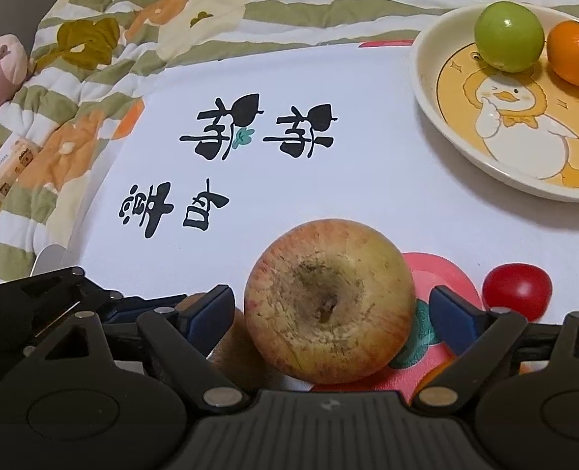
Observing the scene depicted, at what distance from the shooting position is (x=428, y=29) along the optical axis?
0.736 ft

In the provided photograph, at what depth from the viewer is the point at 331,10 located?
25.18 inches

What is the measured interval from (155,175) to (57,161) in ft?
1.855

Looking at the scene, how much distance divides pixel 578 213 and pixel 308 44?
0.586 m

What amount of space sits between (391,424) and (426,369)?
12.9 cm

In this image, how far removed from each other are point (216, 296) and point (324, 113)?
0.182m

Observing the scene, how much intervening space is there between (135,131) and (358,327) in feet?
0.937

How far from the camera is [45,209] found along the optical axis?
61.9cm

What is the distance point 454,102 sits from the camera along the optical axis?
22.2cm

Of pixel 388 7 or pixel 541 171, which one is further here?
pixel 388 7

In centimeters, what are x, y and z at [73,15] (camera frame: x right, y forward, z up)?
(-73.1, 88.1, 68.1)

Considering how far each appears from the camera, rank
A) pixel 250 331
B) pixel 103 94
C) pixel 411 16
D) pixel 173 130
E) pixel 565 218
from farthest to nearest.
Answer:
pixel 103 94, pixel 411 16, pixel 173 130, pixel 565 218, pixel 250 331

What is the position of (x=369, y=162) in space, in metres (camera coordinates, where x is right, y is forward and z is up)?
(0.051, 0.228, 0.046)

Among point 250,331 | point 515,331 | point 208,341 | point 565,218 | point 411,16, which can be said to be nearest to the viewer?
point 515,331

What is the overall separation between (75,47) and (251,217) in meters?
0.985

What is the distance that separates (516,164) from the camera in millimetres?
189

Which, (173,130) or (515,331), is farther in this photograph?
(173,130)

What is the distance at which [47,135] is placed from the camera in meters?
0.729

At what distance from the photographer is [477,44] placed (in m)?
0.213

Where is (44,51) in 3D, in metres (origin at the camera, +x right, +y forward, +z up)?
(-0.787, 0.850, 0.540)

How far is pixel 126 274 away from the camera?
0.245 m

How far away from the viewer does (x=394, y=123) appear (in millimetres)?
237

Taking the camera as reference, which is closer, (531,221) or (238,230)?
(531,221)
